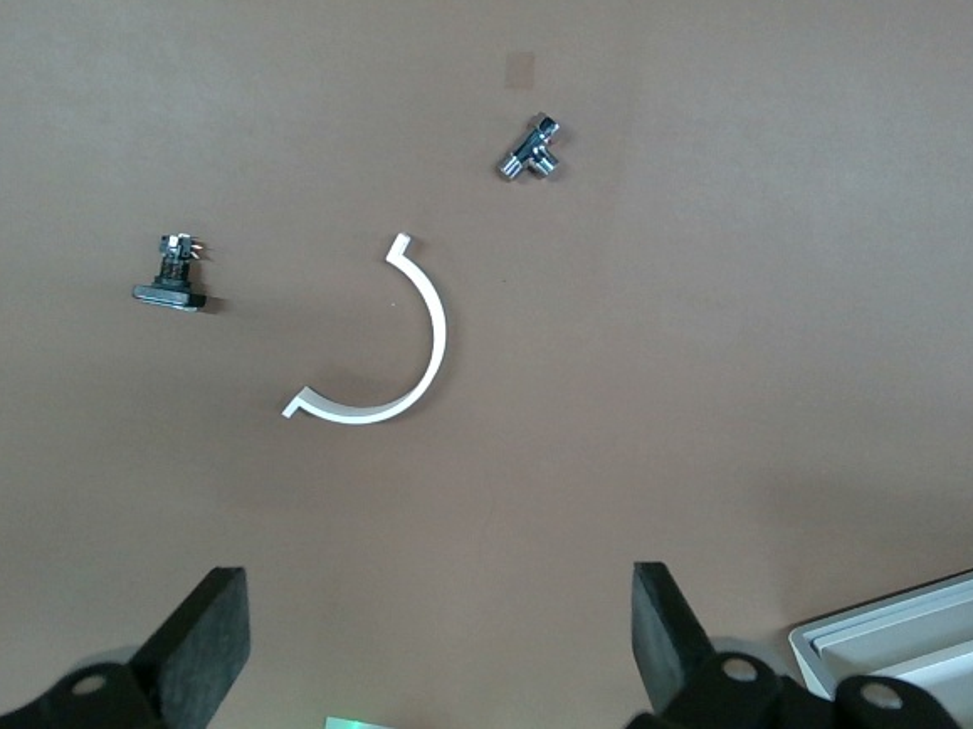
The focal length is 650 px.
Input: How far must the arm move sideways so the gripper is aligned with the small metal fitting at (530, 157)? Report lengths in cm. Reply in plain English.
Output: The TCP must translate sideways to align with the small metal fitting at (530, 157), by 4.8 cm to the right.
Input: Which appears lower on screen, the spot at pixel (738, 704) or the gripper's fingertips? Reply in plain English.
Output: The spot at pixel (738, 704) is lower in the image.
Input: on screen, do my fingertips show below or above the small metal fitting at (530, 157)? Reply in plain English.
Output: In the camera image, the fingertips are below the small metal fitting at (530, 157).
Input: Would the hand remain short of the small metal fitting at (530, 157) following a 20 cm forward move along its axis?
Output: yes
